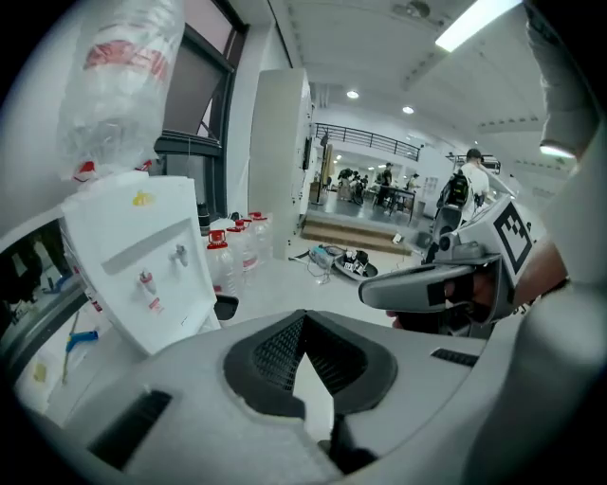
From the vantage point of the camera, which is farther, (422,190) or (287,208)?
(422,190)

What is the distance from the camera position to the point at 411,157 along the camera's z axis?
16.334 feet

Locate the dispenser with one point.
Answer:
[132, 265]

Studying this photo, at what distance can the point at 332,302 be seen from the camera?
106.1cm

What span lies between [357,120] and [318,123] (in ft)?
5.48

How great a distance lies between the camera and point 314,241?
2075mm

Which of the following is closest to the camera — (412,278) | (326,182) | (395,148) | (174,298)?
(412,278)

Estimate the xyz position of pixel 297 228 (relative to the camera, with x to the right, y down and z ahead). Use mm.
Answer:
(-85, -172, 2089)

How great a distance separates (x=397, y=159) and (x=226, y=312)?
295.53 inches

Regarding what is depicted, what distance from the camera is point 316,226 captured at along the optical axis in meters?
2.33

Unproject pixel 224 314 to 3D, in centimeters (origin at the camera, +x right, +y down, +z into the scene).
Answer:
(-44.9, 42.1, 70.5)

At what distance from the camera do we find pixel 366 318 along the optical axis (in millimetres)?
932

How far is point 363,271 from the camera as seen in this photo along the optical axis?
1.29 meters

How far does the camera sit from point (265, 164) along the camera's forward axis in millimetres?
1178

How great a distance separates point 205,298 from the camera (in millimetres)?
437

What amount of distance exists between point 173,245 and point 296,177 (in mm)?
1310

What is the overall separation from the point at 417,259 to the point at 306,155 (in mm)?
2250

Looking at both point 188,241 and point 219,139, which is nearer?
point 188,241
